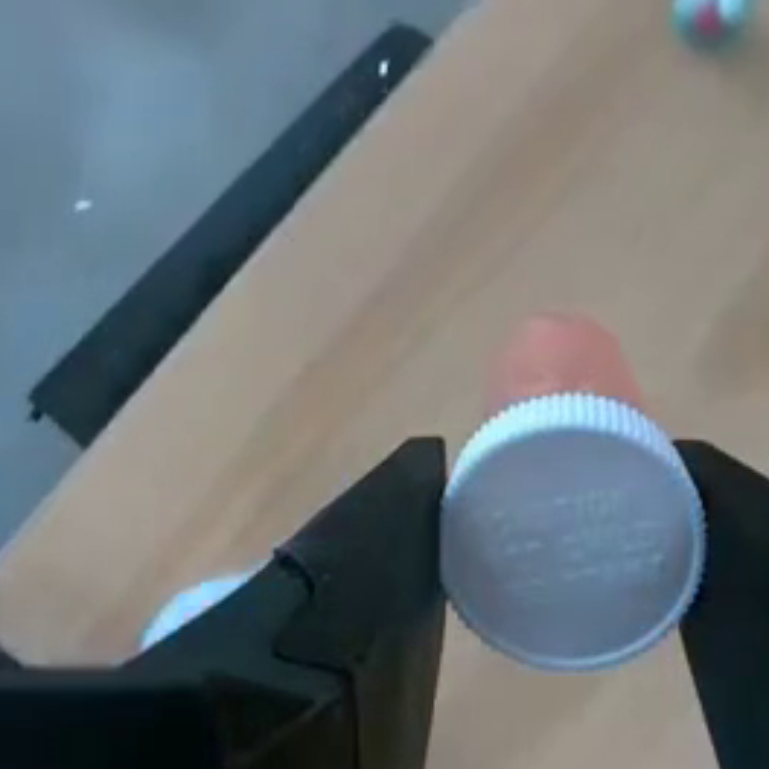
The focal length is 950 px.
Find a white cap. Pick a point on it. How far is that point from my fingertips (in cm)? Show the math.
Where the fingertips would meet: pixel (574, 487), depth ≈ 11.0 cm
White cap: pixel (575, 534), depth ≈ 8.9 cm
Ahead = object depth − fingertip depth = 8.9 − 11.0 = -2.1 cm
Right of the fingertips ≈ -0.2 cm
Down from the fingertips ≈ 0.1 cm
Distance = √(ahead² + right² + down²) = √((-2.1)² + (-0.2)² + 0.1²) = 2.1 cm
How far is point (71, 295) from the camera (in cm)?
126.3
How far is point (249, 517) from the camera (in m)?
0.249
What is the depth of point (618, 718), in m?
0.239
